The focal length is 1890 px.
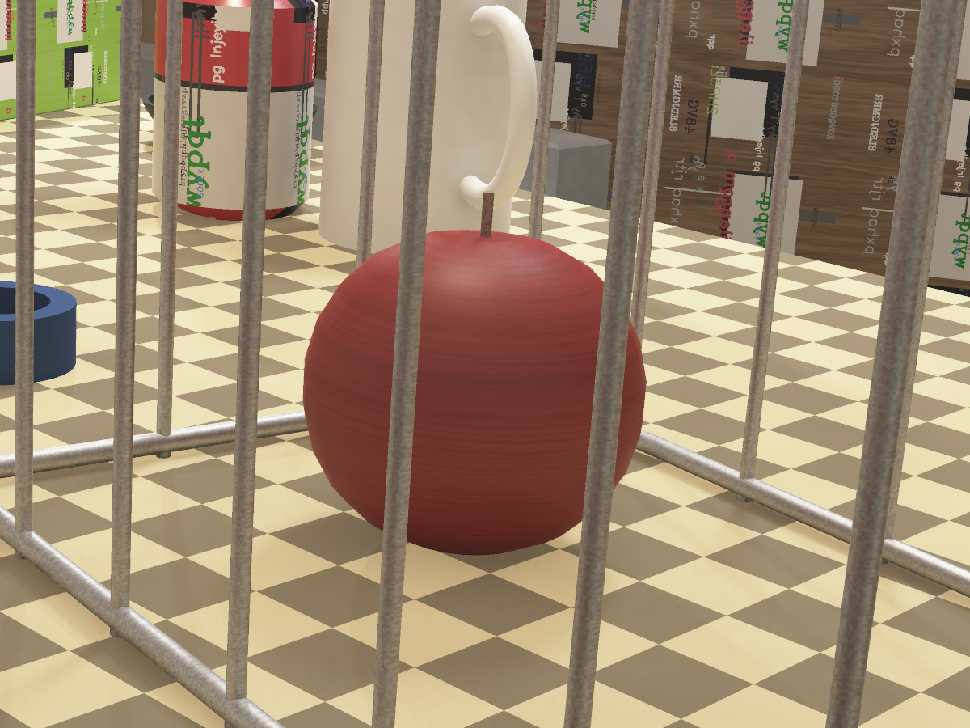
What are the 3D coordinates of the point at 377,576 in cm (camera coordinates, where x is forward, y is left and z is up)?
(42.6, 2.4, -4.8)

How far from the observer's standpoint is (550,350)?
40.8cm

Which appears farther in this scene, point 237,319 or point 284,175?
point 284,175

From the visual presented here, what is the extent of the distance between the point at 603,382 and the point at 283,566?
0.190m

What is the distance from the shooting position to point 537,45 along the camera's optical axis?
304.6cm

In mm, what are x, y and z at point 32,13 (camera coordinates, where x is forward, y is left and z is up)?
(389, 93, 72)

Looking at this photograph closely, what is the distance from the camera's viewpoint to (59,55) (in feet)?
3.292

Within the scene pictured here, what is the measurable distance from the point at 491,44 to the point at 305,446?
0.263m

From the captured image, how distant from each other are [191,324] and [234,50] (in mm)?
174

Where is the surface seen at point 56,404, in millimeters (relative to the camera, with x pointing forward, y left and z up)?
(529, 119, -11)

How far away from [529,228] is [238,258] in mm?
196

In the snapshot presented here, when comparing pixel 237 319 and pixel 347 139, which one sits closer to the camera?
pixel 237 319

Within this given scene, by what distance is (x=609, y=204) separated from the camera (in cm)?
309.1

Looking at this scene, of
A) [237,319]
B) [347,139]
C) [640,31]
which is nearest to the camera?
[640,31]

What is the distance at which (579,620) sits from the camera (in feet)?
0.862

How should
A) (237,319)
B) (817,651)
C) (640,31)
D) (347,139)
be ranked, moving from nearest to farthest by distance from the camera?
(640,31) → (817,651) → (237,319) → (347,139)

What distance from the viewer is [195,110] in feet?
2.497

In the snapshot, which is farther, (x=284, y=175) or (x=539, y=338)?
(x=284, y=175)

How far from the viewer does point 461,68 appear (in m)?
0.718

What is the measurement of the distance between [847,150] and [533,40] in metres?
0.531

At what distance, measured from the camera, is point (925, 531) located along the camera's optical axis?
48.0 centimetres

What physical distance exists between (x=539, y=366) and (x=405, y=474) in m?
0.113

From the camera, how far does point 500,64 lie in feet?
2.392
